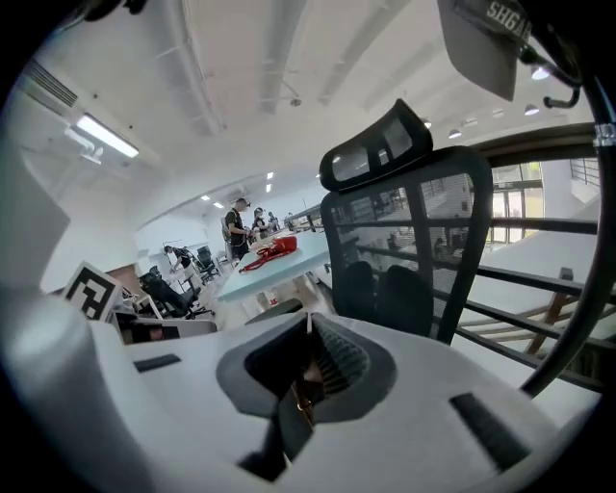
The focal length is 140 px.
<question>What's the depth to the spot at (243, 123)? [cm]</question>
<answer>roughly 256.6 cm</answer>
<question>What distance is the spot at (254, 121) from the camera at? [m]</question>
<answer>roughly 2.633 m</answer>
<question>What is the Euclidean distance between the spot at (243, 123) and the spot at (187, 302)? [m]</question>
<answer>roughly 3.709 m</answer>
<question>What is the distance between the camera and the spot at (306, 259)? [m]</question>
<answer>roughly 0.720 m</answer>
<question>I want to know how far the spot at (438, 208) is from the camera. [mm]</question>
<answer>roughly 227 mm</answer>
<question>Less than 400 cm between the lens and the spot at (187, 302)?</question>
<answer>yes</answer>
